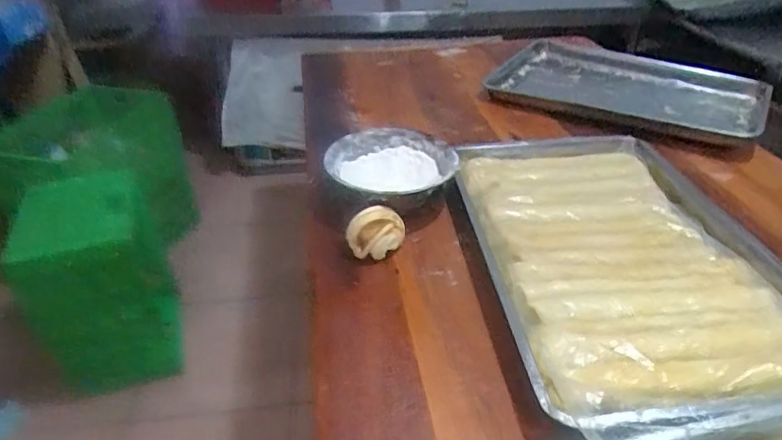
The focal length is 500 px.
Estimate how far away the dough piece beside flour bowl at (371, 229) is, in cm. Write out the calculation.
Edge pixels: (345, 233), (405, 233)
True span ≈ 9.2 cm
Apparent span = 405 − 345 = 60 px
Depth = focal length × true span / apparent span = 500 × 9.2 / 60 = 76.7 cm
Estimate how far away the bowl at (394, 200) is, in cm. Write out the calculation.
Edge pixels: (322, 160), (454, 174)
True span ≈ 22.9 cm
Apparent span = √((454 − 322)² + (174 − 160)²) = 133 px
Depth = focal length × true span / apparent span = 500 × 22.9 / 133 = 86.1 cm
